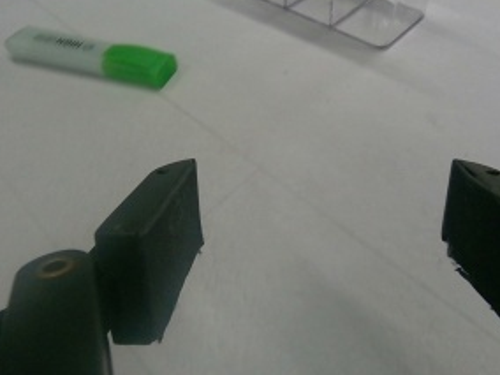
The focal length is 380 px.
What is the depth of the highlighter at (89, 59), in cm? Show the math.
Real size ≈ 2.2 cm
Endpoints: (87, 72), (94, 40)
Apparent size = √((94 - 87)² + (72 - 40)²) = 33 px
Distance = focal length × real size / apparent size = 380 × 2.2 / 33 = 25.3 cm
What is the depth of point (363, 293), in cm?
15.4
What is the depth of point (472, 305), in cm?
14.9
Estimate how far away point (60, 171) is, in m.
0.20
